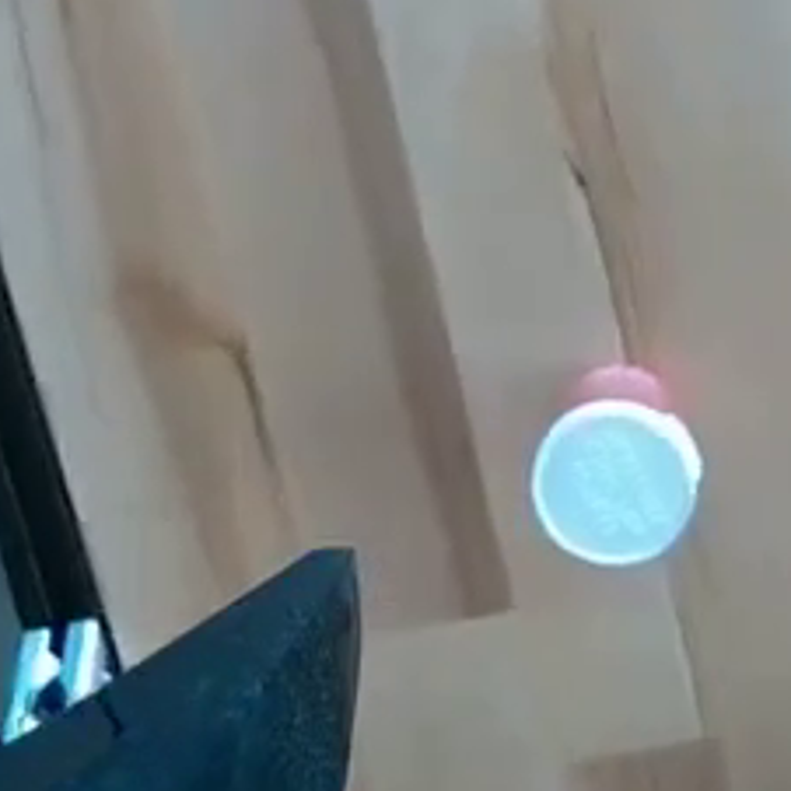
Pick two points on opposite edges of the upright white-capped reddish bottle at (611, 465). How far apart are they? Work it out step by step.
Physical size ≈ 2.7 cm
Opposite edges: (550, 426), (691, 516)
Size in pixels = √((691 − 550)² + (516 − 426)²) = 167 px
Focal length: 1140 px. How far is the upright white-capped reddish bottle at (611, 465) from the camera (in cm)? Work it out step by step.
Distance = focal length × physical size / size in pixels = 1140 × 2.7 / 167 = 18.4 cm
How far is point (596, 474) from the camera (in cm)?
18.2
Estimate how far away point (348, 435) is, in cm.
25.2
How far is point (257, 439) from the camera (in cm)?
25.5
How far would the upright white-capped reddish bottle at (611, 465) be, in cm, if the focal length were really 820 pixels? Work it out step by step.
Distance = focal length × physical size / size in pixels = 820 × 2.7 / 167 = 13.3 cm
